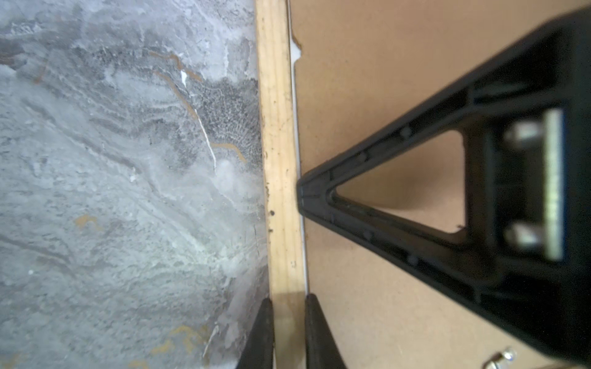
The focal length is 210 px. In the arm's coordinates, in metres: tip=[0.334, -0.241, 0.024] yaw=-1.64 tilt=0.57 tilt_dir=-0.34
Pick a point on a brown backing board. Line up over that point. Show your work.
Brown backing board: at (384, 51)
Going straight down, the gripper lands at: (288, 310)
Error right in the image ≈ 0.056 m
Error up in the image ≈ 0.125 m
Image right, in the arm's axes = (cos(yaw), sin(yaw)) = (cos(-1.64), sin(-1.64)) = (-0.069, -0.998)
Image up, in the arm's axes = (-sin(yaw), cos(yaw)) = (0.998, -0.069)
Move = error right × image right + error up × image up = 0.056 × (-0.069, -0.998) + 0.125 × (0.998, -0.069) = (0.121, -0.065) m
Goal = tip + move = (0.334, -0.241) + (0.121, -0.065) = (0.455, -0.306) m
Length of the move = √(0.121² + (-0.065)²) = 0.137 m
Already lined up (within 0.02 m)? 0.137 ≥ 0.02, so no
